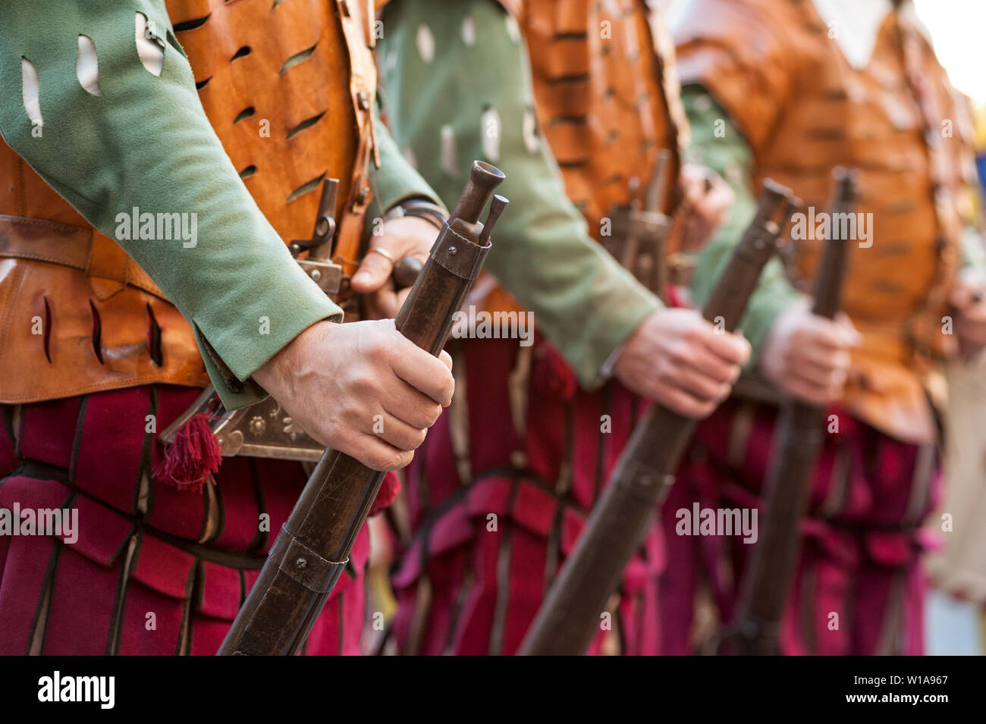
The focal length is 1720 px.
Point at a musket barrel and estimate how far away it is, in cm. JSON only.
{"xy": [348, 477], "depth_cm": 112.9}
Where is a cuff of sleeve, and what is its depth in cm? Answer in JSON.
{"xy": [259, 338], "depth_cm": 107.5}
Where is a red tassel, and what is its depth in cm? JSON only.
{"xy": [190, 456], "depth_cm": 114.9}
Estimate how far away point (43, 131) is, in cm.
108.1
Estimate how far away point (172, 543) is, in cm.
119.7
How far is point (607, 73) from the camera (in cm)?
171.4
